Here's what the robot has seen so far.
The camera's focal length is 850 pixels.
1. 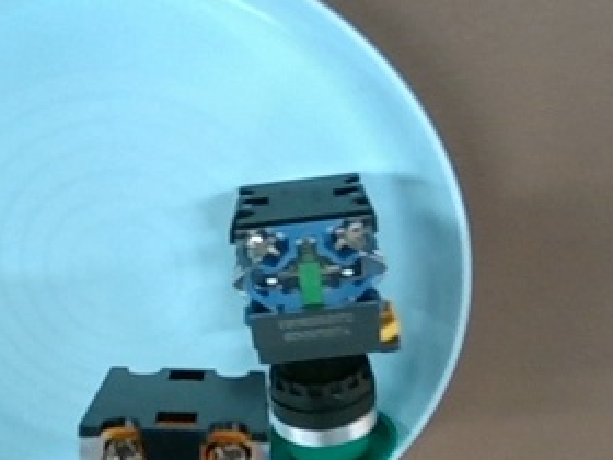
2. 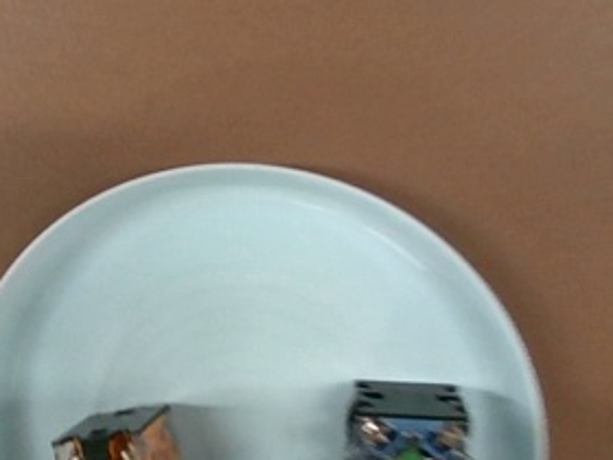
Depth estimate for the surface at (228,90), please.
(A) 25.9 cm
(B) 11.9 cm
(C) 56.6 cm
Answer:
(A) 25.9 cm
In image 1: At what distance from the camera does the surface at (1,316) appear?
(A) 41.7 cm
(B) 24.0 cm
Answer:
(B) 24.0 cm
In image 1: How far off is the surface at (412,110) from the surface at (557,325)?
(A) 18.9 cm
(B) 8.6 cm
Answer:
(B) 8.6 cm
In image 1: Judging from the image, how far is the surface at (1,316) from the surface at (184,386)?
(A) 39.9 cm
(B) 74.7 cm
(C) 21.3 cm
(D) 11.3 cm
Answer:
(D) 11.3 cm
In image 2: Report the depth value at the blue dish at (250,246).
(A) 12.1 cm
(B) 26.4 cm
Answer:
(B) 26.4 cm
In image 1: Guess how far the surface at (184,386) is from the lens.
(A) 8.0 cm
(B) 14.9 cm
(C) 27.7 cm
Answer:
(B) 14.9 cm
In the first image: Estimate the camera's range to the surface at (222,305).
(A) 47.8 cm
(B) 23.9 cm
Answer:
(B) 23.9 cm
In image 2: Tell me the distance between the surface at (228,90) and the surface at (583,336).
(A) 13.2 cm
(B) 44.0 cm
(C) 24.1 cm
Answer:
(A) 13.2 cm
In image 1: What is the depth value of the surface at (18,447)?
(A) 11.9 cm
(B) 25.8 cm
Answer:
(B) 25.8 cm
